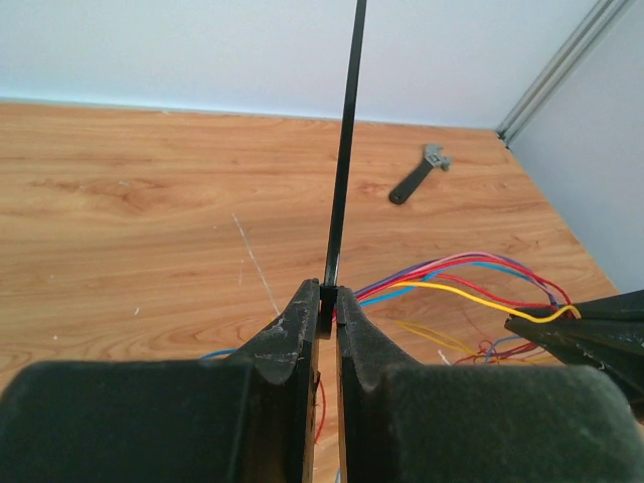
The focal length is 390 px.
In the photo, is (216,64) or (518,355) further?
(216,64)

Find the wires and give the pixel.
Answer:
[452,289]

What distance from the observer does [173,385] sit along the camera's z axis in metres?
0.033

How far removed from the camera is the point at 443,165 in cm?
65.3

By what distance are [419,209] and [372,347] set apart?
1.668ft

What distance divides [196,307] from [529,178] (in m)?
0.644

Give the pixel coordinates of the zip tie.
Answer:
(344, 151)

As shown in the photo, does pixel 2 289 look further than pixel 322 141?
No

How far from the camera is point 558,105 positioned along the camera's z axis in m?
0.744

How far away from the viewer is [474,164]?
70.2 cm

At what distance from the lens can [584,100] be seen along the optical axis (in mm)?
701

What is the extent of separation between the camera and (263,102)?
1.973 ft

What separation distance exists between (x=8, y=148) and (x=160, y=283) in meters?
0.232

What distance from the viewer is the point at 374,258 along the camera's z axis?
49.3 centimetres

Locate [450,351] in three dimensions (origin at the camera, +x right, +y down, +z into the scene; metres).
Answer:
(0.138, 0.121, 0.444)

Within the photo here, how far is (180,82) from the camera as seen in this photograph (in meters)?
0.533

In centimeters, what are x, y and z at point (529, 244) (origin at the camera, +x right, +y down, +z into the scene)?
(31.6, -0.2, 61.3)

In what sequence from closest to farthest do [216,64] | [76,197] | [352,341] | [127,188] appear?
[352,341] < [76,197] < [127,188] < [216,64]

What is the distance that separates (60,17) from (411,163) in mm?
493
